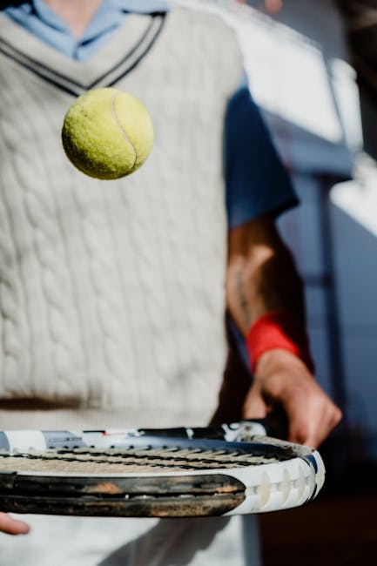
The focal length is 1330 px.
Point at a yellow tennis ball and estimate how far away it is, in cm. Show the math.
Location: (107, 133)
Endpoints: (63, 122), (151, 145)
Span in pixels = √((151 − 63)² + (145 − 122)²) = 91 px
Real span ≈ 7.5 cm
Distance from the camera = focal length × real span / span in pixels = 1330 × 7.5 / 91 = 109.6 cm
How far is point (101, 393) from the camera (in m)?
1.269
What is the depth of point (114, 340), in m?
1.296
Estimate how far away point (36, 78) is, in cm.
131.6
